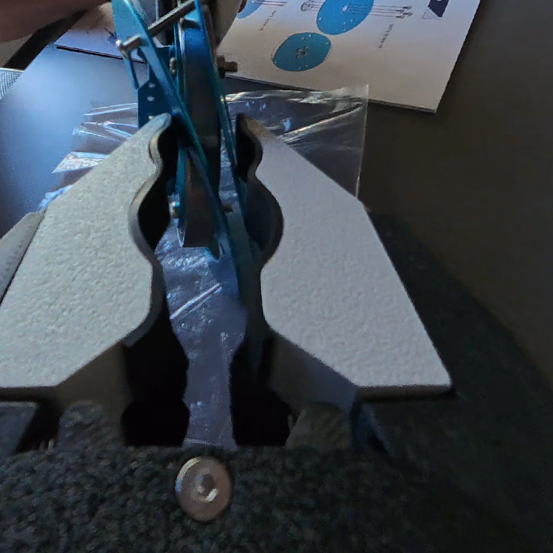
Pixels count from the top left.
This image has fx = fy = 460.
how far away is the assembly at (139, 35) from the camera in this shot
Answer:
4.9 inches
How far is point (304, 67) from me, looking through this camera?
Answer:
10.1 inches
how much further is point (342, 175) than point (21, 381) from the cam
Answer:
6.2 inches
